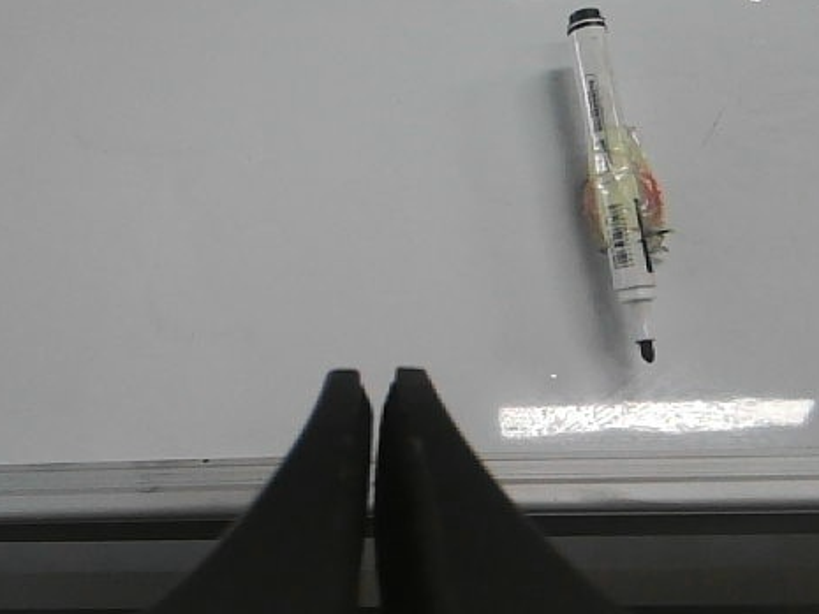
Left or right: where is the marker relative to the jaws?
right

fingertips to the marker, forward component along the gripper's pointing direction only (inches)?
7.8 inches

